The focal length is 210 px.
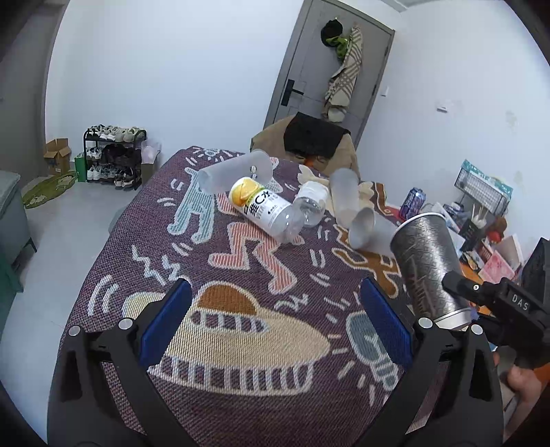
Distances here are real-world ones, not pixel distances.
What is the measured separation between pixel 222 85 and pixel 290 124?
85.1 cm

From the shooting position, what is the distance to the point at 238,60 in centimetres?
130.9

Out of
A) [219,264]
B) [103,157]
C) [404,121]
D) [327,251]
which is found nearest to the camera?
[219,264]

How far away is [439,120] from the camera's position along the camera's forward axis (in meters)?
0.892

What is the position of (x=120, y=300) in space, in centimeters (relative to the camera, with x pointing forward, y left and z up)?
(17.3, 16.8, -8.7)

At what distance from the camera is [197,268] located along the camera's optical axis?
258 mm

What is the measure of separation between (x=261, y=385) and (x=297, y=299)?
0.125 meters

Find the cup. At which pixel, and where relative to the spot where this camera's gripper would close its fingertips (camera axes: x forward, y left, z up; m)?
(428, 265), offset (0.045, -0.161, -0.012)

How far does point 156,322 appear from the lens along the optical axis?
0.068 meters

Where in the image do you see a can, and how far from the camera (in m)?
(414,203), 0.587 m

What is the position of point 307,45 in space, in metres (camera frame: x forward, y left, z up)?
(1.269, -0.261, 1.416)

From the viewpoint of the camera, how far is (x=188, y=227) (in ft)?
1.035

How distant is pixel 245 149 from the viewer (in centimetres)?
177.0

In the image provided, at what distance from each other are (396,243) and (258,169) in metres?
0.322

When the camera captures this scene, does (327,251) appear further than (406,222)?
Yes

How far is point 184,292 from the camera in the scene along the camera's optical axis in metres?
0.100

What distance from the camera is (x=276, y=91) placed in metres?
1.496

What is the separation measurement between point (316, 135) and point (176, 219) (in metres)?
0.903

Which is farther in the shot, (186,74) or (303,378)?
(186,74)

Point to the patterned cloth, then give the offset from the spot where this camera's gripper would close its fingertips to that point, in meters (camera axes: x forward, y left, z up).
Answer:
[241,330], offset (0.072, 0.036, -0.083)
